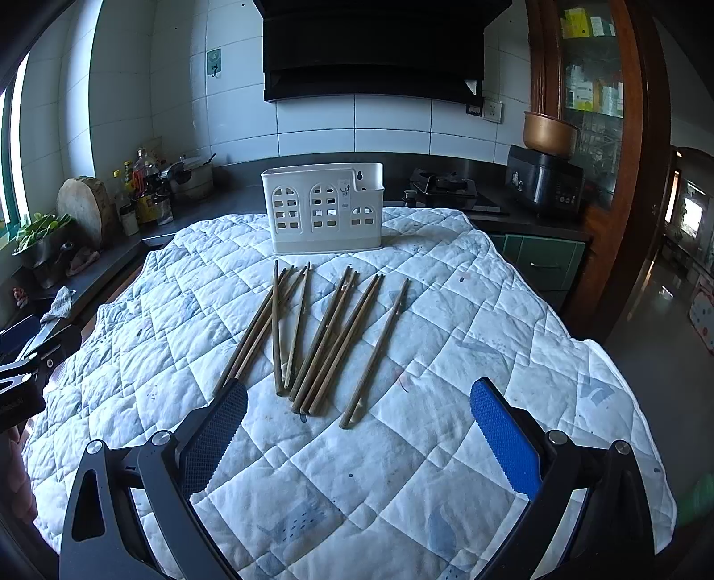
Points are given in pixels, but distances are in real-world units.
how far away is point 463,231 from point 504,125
92.1 centimetres.
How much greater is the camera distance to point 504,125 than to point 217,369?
69.7 centimetres.
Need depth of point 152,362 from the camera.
25.7 centimetres.
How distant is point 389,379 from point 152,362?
27.4 centimetres.
